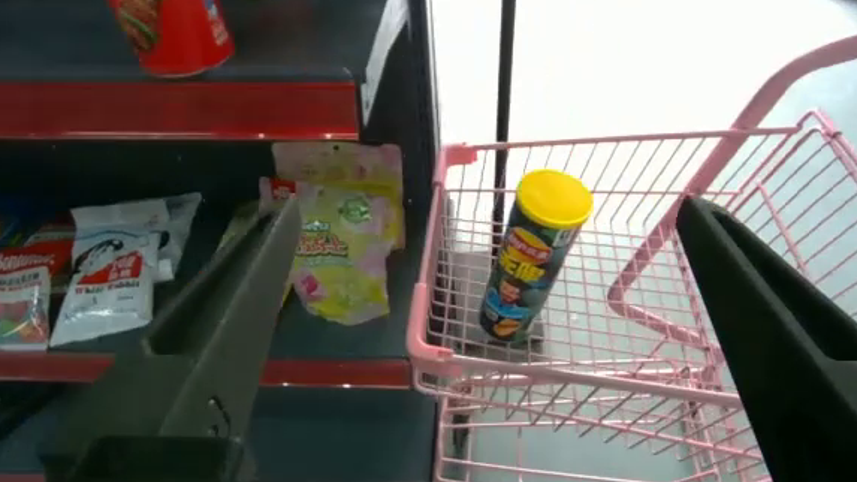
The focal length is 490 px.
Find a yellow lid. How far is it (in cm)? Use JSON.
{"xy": [555, 199], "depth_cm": 43.4}
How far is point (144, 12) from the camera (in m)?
0.32
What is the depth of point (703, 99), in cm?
213.3
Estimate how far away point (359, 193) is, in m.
0.60
